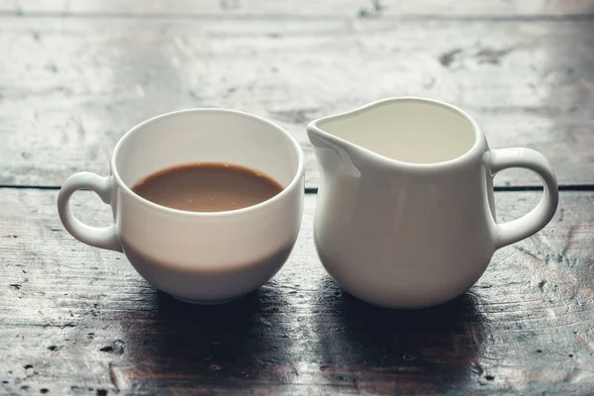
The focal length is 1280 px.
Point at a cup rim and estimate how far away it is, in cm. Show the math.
Location: (221, 213)
Opposite edges: (110, 161), (304, 163)
Size in the image = sqrt((304 - 110)^2 + (163 - 161)^2) = 194 px
True size ≈ 8.7 cm
Distance = focal length * true size / size in the image = 1280 * 8.7 / 194 = 57.4 cm
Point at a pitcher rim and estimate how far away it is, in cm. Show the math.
Location: (394, 161)
Opposite edges: (309, 124), (485, 140)
Size in the image = sqrt((485 - 309)^2 + (140 - 124)^2) = 177 px
True size ≈ 7.9 cm
Distance = focal length * true size / size in the image = 1280 * 7.9 / 177 = 57.1 cm
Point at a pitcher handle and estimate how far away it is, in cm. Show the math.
Location: (543, 206)
Opposite edges: (521, 148), (527, 237)
Size in the image = sqrt((527 - 521)^2 + (237 - 148)^2) = 89 px
True size ≈ 4.1 cm
Distance = focal length * true size / size in the image = 1280 * 4.1 / 89 = 59.0 cm
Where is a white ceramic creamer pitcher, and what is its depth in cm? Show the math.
Location: (414, 201)
Opposite edges: (319, 193), (554, 211)
Size in the image = sqrt((554 - 319)^2 + (211 - 193)^2) = 236 px
True size ≈ 10.7 cm
Distance = focal length * true size / size in the image = 1280 * 10.7 / 236 = 58.0 cm
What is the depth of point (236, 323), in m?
0.594
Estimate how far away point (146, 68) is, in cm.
82.2
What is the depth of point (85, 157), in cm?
71.7
